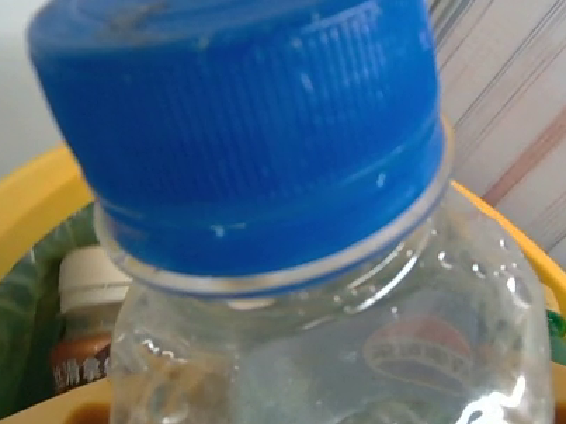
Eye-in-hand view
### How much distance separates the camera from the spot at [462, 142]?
Approx. 84.9 centimetres

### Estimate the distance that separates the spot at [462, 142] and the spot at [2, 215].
Approx. 79.2 centimetres

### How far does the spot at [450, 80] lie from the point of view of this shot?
Approx. 82.1 centimetres

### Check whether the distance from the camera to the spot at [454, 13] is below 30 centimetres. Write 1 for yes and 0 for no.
0

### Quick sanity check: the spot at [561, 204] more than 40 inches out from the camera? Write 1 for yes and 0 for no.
0

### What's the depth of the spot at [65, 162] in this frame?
Approx. 17.3 centimetres

